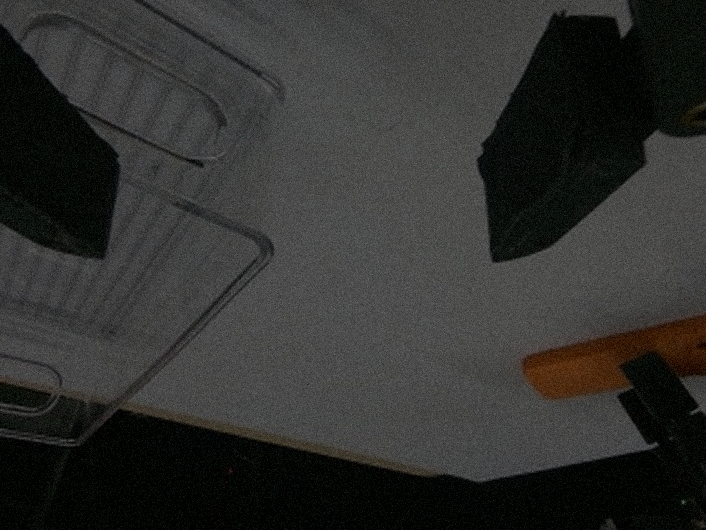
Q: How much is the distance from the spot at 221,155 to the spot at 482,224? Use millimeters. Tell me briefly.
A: Roughly 145 mm in a straight line.
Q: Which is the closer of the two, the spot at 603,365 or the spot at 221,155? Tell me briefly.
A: It's the spot at 221,155.
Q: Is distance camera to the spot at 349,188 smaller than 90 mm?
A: Nope.
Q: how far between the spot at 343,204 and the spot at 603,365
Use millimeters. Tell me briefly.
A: 236 mm or so.
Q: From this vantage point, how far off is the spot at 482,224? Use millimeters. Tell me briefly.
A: 237 mm, roughly.
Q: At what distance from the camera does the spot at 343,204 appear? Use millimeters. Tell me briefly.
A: About 225 mm.
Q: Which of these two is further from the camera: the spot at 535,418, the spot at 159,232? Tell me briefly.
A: The spot at 535,418, I'd say.
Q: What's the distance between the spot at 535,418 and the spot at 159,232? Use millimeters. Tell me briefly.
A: Close to 391 mm.
